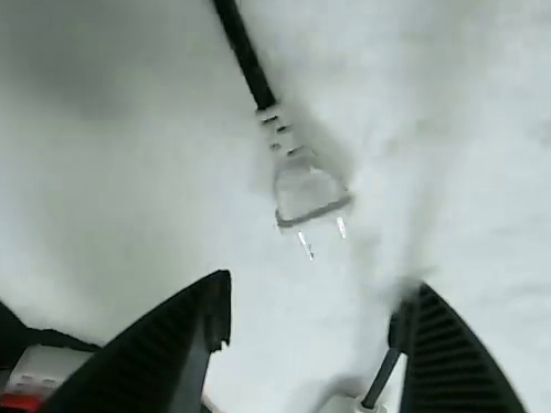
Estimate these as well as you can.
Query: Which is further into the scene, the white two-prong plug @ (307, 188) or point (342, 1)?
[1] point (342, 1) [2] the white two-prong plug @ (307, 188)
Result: [2] the white two-prong plug @ (307, 188)
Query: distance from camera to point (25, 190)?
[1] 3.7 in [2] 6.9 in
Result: [2] 6.9 in
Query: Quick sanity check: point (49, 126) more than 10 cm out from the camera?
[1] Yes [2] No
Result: [1] Yes
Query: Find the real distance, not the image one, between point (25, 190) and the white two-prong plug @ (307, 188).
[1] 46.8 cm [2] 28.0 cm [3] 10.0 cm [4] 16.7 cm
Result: [3] 10.0 cm
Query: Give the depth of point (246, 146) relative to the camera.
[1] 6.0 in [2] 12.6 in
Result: [1] 6.0 in
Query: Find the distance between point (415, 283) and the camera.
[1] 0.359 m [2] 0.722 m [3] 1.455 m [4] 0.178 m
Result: [4] 0.178 m
